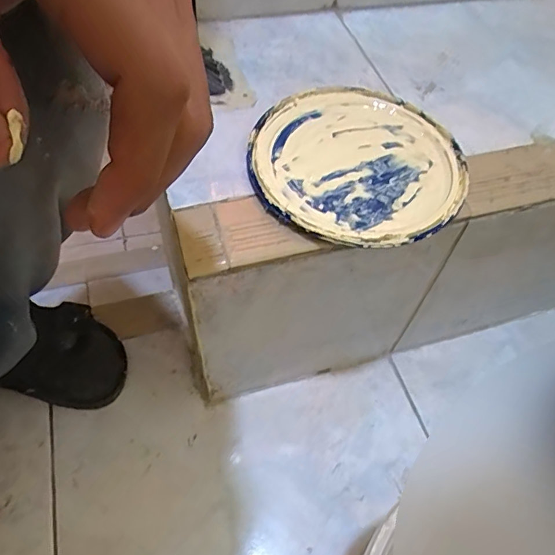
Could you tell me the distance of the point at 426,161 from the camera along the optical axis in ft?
1.272

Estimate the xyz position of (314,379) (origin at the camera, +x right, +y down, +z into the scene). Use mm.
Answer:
(45, 124, 550)

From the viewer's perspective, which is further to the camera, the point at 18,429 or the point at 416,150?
the point at 18,429

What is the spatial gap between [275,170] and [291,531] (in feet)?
1.173

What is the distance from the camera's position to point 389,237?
1.068 ft

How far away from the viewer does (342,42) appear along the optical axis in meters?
0.481

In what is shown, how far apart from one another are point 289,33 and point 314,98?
0.397 ft

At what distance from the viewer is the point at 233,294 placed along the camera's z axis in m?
0.359

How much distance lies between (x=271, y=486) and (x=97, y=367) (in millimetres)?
231

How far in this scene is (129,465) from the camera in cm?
48.5

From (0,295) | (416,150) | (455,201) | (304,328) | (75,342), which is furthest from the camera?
(75,342)

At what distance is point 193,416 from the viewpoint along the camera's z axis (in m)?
0.518

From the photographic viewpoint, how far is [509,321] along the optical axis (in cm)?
60.9

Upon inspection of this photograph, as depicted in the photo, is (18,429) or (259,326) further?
(18,429)

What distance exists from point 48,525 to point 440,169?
19.67 inches

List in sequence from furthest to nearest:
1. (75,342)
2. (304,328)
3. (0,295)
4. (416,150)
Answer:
(75,342) → (304,328) → (416,150) → (0,295)

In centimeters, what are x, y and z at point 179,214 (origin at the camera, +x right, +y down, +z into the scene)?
(-7.3, -4.8, 34.5)

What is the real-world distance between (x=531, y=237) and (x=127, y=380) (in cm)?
46.0

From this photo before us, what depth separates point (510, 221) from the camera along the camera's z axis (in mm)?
398

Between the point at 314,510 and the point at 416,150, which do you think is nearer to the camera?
the point at 416,150

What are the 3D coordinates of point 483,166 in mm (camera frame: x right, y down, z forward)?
(179, -96, 394)

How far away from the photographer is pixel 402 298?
1.508ft

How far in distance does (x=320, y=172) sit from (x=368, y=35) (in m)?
0.223
